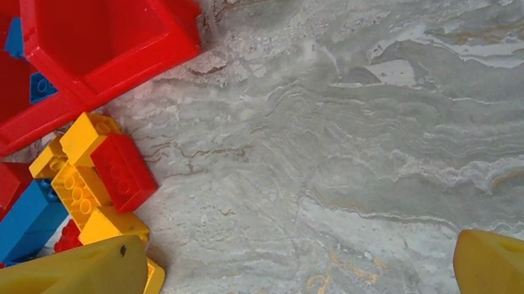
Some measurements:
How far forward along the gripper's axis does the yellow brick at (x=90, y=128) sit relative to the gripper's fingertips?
21.4 centimetres

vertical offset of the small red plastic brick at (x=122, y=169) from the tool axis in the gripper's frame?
Down 10.2 centimetres

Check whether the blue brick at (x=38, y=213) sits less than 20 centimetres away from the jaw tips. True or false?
False

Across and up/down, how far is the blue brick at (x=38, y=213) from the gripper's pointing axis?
Left 23.5 centimetres / down 14.7 centimetres

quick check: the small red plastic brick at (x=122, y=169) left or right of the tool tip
Left

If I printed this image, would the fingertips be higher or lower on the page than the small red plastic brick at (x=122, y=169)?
Lower

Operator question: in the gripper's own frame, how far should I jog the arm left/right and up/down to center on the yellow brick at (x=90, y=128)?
Left 18.3 centimetres / down 7.5 centimetres

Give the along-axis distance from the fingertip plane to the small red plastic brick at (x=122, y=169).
19.0 centimetres

